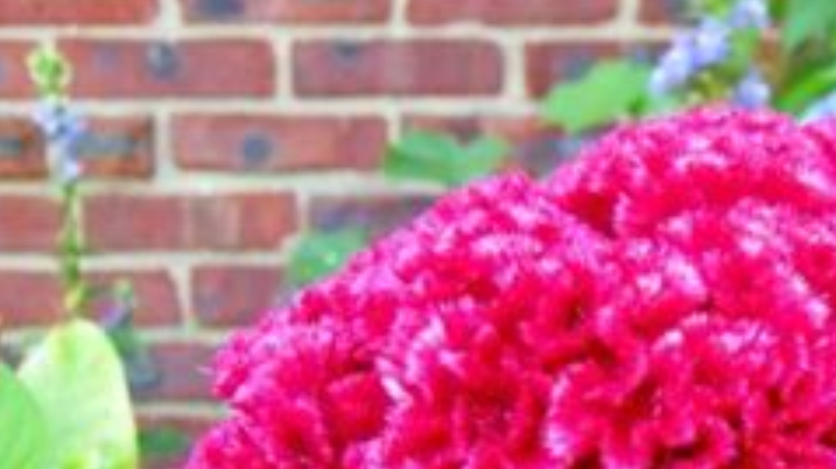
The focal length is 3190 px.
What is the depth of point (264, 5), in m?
2.917
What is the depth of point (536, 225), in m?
1.145
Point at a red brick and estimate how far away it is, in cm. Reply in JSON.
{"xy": [278, 145], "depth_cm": 296.3}
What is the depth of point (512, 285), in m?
1.114
